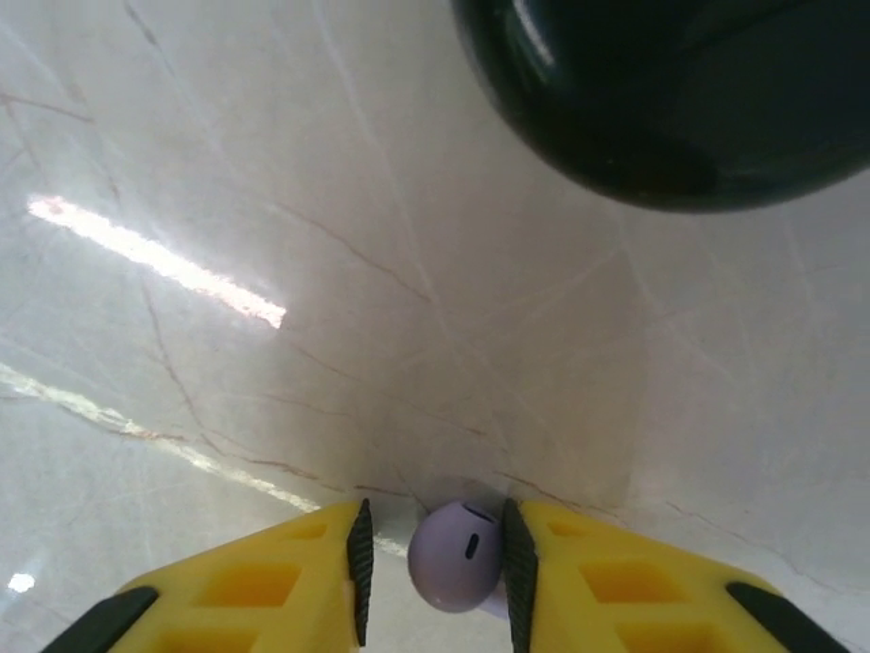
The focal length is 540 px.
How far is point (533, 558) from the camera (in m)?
0.069
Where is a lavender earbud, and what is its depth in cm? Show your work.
Position in the image: (454, 551)
Edges: (454, 502), (454, 611)
Size in the image = 611 − 502 = 109 px
Real size ≈ 1.7 cm
Distance from the camera = focal length × real size ÷ size in the image = 540 × 1.7 ÷ 109 = 8.4 cm
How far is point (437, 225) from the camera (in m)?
0.069
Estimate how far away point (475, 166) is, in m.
0.065
